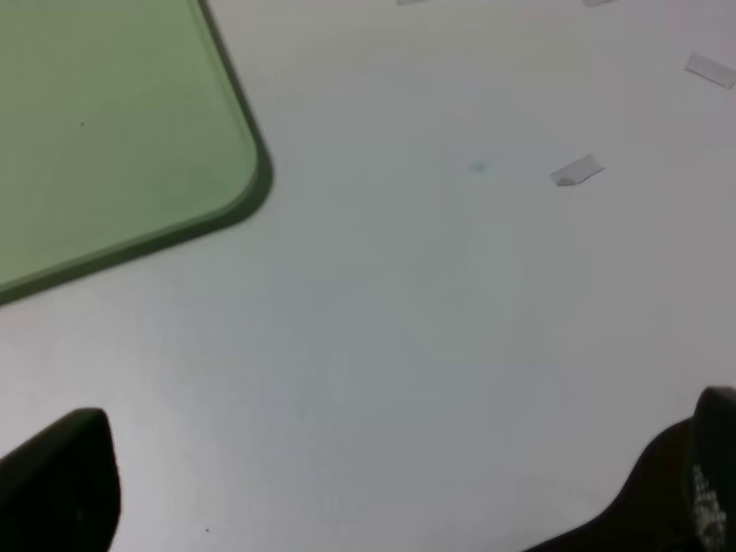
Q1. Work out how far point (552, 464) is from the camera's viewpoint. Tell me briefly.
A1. The z-distance from the camera to point (552, 464) is 329 millimeters.

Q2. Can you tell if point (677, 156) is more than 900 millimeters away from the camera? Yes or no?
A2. no

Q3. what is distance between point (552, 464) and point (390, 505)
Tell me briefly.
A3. The direct distance between point (552, 464) and point (390, 505) works out to 78 millimeters.

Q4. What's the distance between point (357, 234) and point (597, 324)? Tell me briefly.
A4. Between point (357, 234) and point (597, 324), the distance is 132 millimeters.

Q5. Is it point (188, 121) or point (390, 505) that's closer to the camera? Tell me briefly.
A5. In the comparison between point (188, 121) and point (390, 505), the closer to the camera is point (390, 505).

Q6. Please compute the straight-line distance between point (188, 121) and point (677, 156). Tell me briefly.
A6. The direct distance between point (188, 121) and point (677, 156) works out to 276 millimeters.

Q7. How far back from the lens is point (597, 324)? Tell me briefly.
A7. The z-distance from the camera to point (597, 324) is 355 millimeters.

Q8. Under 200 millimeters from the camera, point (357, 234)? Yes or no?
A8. no

